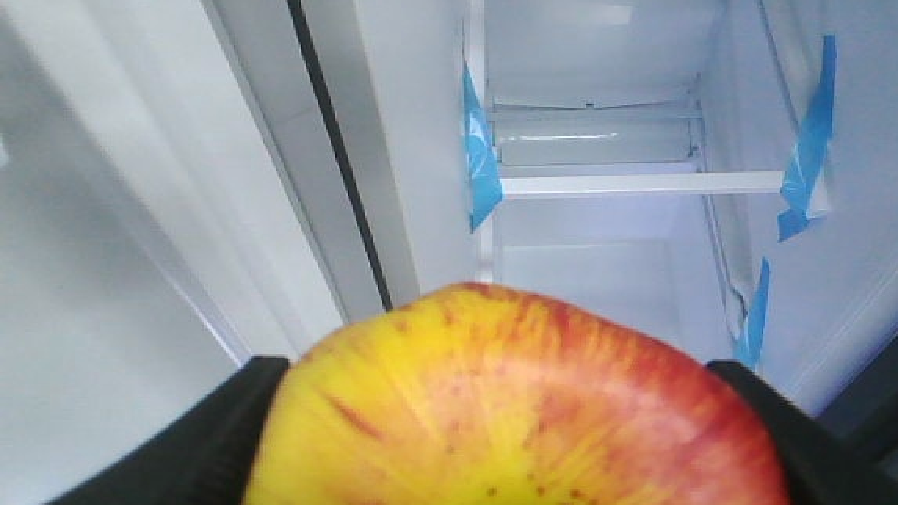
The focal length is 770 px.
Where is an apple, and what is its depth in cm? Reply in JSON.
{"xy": [486, 454], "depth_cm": 7.9}
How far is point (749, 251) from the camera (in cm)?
85.0
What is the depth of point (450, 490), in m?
0.078
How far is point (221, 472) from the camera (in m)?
0.085
